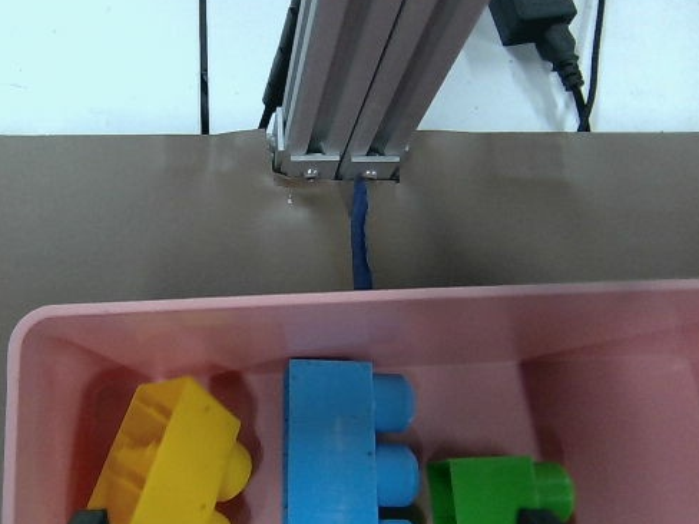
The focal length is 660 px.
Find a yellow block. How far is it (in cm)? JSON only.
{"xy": [178, 463], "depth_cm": 26.8}
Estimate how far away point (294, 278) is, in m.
0.338
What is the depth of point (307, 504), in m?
0.274
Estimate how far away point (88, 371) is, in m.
0.282
